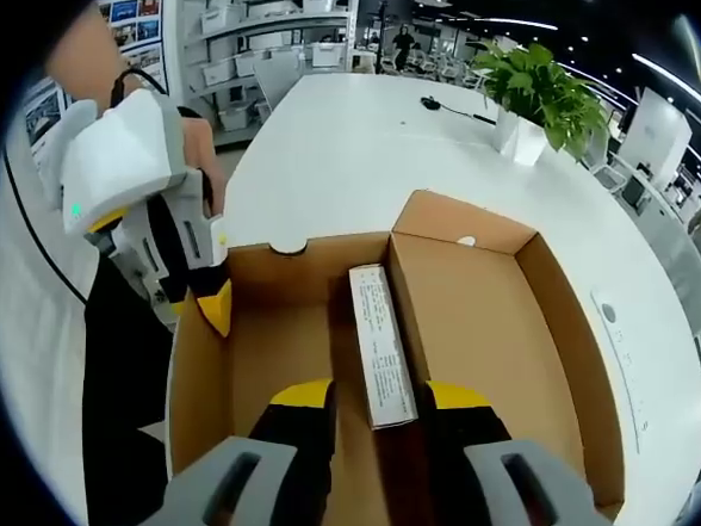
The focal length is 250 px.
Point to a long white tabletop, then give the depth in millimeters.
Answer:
(327, 159), 445 millimeters

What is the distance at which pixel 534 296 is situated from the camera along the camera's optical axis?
0.20 m

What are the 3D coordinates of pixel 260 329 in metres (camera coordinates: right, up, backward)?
(-0.088, -0.064, -0.228)

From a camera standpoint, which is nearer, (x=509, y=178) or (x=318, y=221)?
(x=318, y=221)

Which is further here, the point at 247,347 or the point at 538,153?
the point at 538,153

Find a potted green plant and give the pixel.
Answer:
(529, 87)

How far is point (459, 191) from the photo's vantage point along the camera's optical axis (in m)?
0.39

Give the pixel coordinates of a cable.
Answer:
(446, 107)

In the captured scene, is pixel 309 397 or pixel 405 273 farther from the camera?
pixel 405 273

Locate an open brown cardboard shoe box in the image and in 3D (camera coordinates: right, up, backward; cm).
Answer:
(541, 326), at (17.1, -5.6, -17.4)

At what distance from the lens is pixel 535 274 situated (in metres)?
0.20

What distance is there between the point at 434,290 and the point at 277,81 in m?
1.37

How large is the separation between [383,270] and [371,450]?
14.8cm

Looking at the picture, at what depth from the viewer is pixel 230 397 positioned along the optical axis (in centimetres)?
18.1

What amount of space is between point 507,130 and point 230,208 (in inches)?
24.62

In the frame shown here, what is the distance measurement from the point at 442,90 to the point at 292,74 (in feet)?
2.93

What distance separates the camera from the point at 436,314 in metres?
0.15

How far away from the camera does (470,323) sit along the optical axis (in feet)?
0.49

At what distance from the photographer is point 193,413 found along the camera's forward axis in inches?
4.84

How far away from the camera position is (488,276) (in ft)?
0.62

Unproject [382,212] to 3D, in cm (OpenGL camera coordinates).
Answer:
(4.4, 7.0, -34.6)
